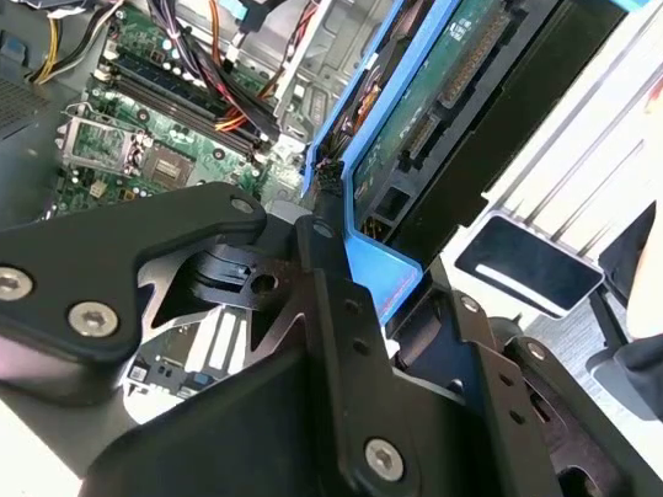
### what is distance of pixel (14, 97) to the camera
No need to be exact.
39 cm

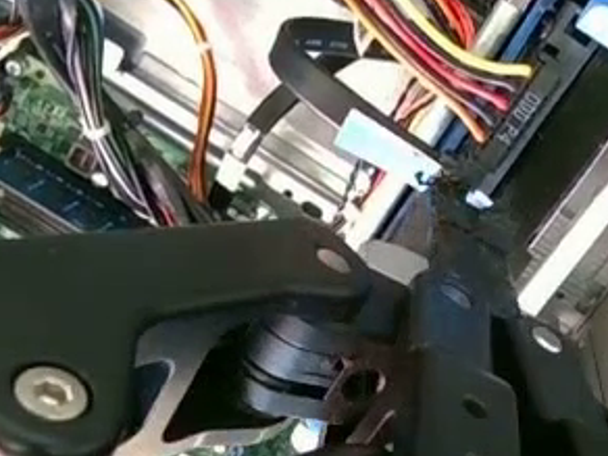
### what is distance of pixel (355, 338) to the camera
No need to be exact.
11 cm

